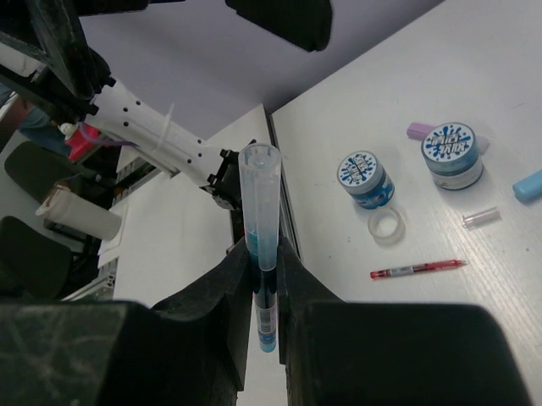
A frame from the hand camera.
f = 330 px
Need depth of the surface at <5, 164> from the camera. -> 93.2 inches
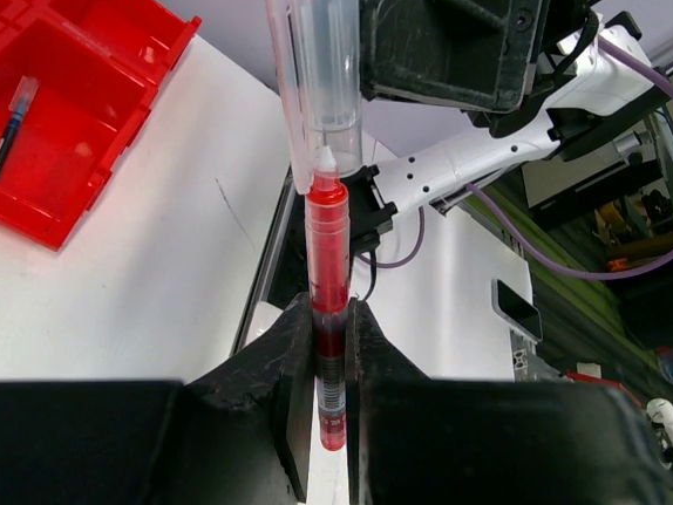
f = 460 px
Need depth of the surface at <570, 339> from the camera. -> 119.7 inches
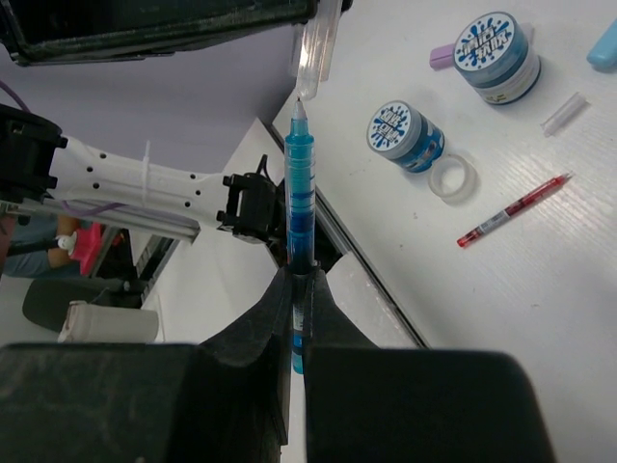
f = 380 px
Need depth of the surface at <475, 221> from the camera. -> 15.9 inches
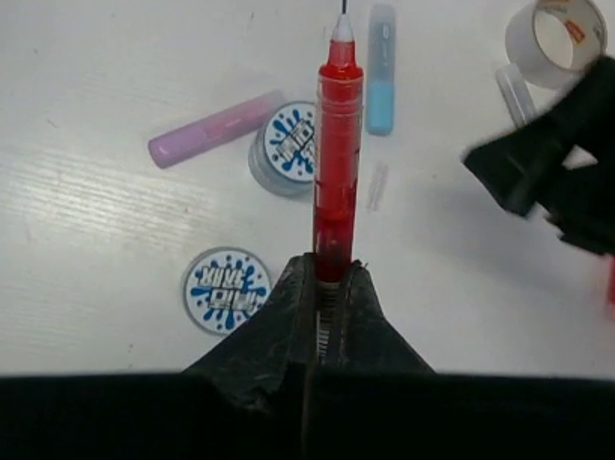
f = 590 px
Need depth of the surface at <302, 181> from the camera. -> 17.2 inches
